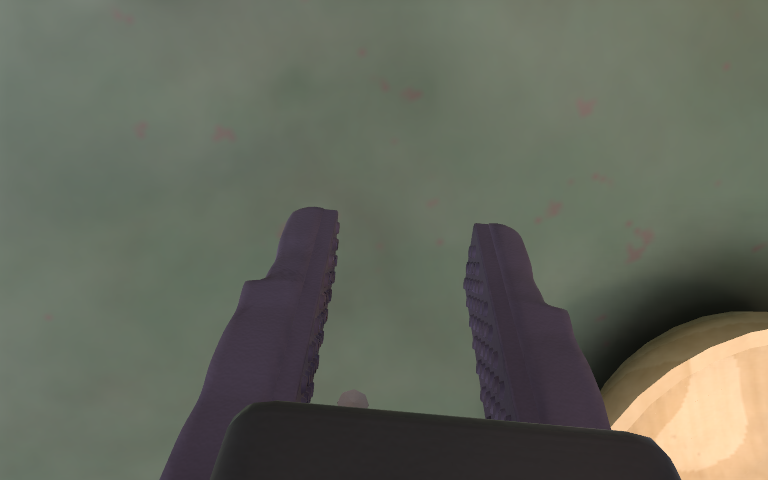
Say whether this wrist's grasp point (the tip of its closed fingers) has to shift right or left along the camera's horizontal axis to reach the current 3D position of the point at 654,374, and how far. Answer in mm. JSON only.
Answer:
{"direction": "right", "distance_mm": 92}

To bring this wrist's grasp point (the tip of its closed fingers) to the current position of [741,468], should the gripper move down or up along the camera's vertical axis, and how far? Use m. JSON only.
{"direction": "down", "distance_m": 0.103}

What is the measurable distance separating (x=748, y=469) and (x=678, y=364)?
0.117 m

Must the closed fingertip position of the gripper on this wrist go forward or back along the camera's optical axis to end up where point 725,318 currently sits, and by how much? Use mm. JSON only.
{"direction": "forward", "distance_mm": 93}

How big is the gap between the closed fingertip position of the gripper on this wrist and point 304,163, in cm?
8.7

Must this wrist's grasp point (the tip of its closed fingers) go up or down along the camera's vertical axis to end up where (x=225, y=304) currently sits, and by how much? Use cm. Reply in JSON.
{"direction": "down", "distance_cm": 2.2}

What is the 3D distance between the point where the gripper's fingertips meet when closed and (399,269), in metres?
0.100

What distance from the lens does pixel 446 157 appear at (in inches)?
9.89

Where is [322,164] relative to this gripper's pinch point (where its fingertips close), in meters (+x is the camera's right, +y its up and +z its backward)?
(-0.026, 0.028, -0.077)

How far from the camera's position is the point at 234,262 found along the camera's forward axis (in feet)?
0.842

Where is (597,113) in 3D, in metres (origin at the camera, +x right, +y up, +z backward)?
(0.076, 0.045, -0.253)

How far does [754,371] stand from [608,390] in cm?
8.0

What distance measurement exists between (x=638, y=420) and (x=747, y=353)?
54 millimetres

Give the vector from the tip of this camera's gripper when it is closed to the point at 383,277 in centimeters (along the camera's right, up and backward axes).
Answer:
(-0.5, -1.2, -10.0)

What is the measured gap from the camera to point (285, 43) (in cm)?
22.5

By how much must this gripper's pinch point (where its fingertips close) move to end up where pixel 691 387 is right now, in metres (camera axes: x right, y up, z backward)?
(0.130, -0.063, -0.141)

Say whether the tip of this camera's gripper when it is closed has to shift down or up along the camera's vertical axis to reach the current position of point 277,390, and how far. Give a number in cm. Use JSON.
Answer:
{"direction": "down", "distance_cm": 2.0}

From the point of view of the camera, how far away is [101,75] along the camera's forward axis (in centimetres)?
22.1

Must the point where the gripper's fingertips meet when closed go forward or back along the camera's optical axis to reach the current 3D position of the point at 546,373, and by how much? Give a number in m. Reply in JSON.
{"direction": "back", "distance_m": 0.058}

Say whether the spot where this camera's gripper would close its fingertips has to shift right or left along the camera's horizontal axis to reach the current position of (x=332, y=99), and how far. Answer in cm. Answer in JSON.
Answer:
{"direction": "left", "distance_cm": 2.2}
